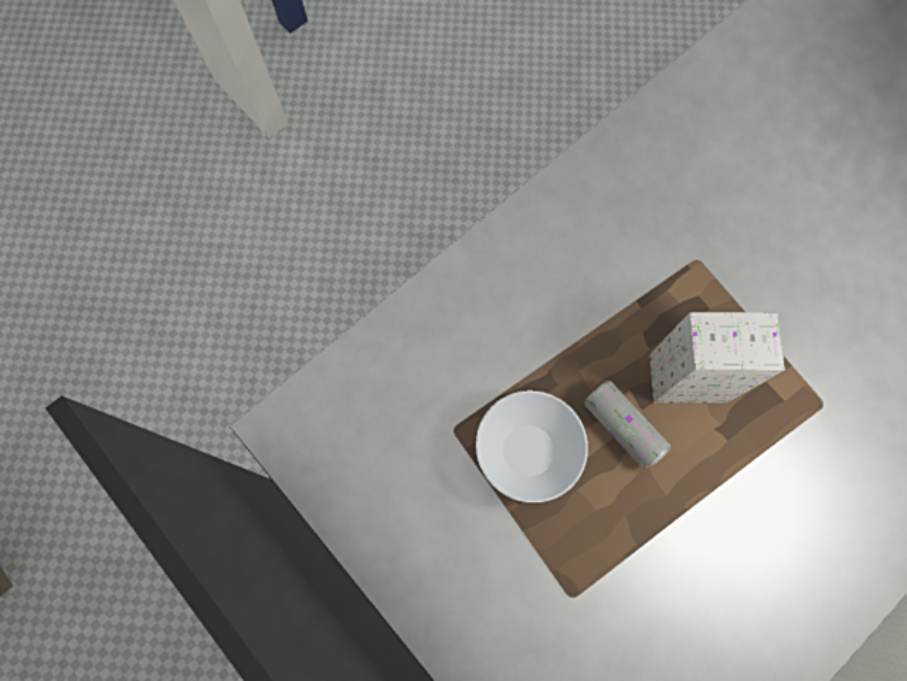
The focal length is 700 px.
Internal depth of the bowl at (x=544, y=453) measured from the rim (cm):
5
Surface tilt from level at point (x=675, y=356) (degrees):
90
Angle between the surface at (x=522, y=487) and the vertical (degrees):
38
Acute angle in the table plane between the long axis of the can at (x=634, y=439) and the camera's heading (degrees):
38
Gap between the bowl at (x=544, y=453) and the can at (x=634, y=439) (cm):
4
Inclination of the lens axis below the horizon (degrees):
73
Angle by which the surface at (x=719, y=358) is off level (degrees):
0
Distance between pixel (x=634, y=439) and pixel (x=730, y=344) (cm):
20
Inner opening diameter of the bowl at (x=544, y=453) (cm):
15
